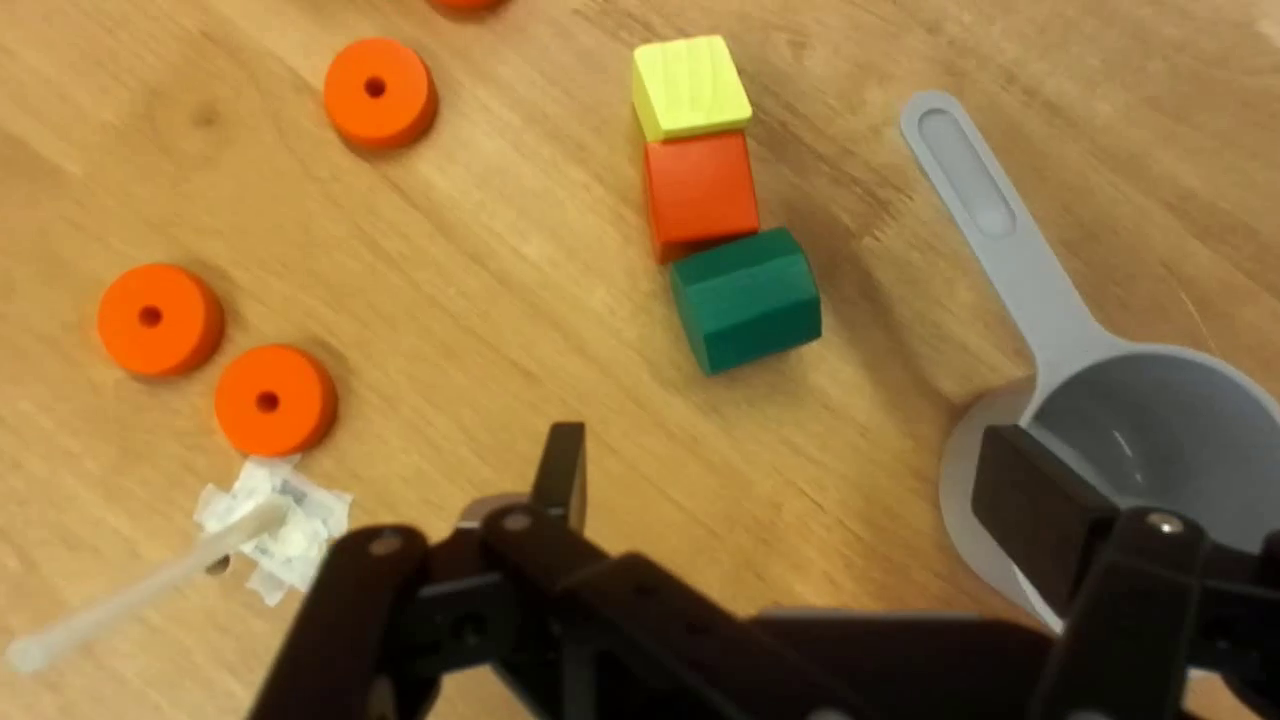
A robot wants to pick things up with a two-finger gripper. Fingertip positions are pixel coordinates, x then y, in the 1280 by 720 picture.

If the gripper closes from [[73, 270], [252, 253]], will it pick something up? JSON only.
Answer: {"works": false, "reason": "slips"}

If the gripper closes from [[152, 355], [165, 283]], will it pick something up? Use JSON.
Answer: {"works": false, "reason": "too_narrow"}

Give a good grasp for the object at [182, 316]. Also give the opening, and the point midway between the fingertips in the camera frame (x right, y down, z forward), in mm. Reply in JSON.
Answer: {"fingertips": [[146, 405], [189, 239]], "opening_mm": 58, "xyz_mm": [-161, -14, 248]}

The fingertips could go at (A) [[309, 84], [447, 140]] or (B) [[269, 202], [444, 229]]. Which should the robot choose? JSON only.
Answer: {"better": "A", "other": "misses"}

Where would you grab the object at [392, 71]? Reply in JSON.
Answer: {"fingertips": [[314, 150], [454, 50]]}

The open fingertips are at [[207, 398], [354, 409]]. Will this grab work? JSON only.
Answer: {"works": true}

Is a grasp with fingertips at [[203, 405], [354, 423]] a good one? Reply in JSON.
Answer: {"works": true}

